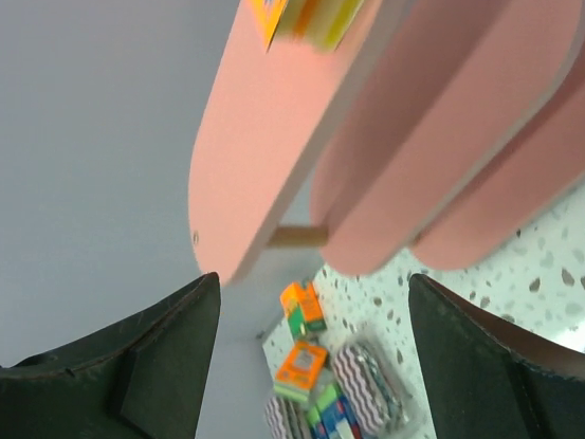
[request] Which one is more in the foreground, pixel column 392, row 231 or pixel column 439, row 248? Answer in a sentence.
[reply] Depth-wise, of pixel column 392, row 231 and pixel column 439, row 248, the nearer is pixel column 392, row 231.
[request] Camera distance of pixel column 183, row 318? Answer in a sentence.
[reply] Looking through the camera, pixel column 183, row 318 is about 11.0 cm away.
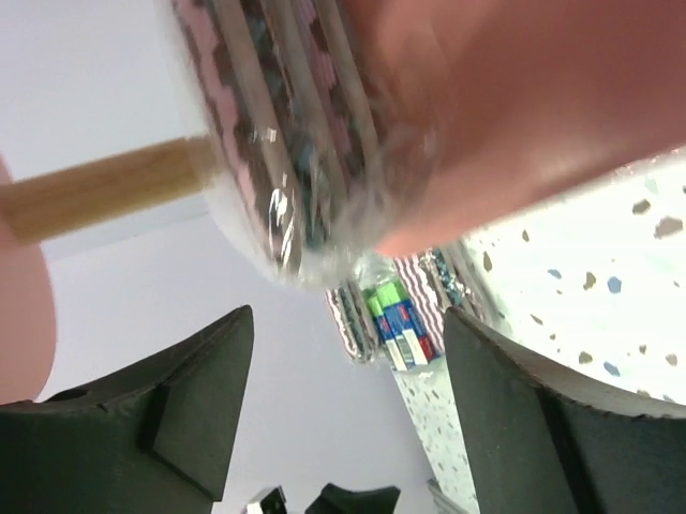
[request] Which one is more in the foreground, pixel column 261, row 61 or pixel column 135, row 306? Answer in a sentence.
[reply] Depth-wise, of pixel column 261, row 61 and pixel column 135, row 306, the nearer is pixel column 261, row 61.
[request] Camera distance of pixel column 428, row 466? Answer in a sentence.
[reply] Looking through the camera, pixel column 428, row 466 is about 94.7 cm away.
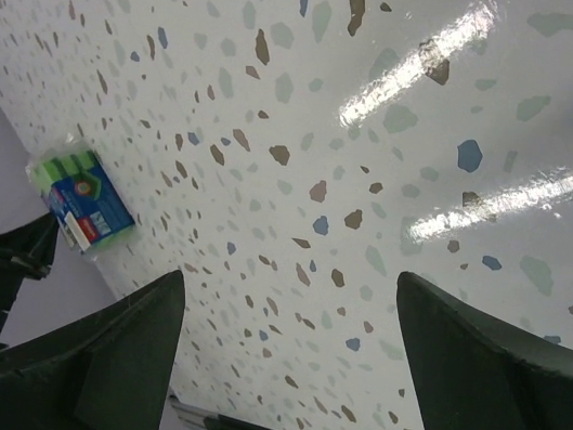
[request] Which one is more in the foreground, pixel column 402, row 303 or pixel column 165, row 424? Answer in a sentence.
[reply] Depth-wise, of pixel column 402, row 303 and pixel column 165, row 424, the nearer is pixel column 402, row 303.
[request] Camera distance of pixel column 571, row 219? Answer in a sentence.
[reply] Looking through the camera, pixel column 571, row 219 is about 17.7 cm away.
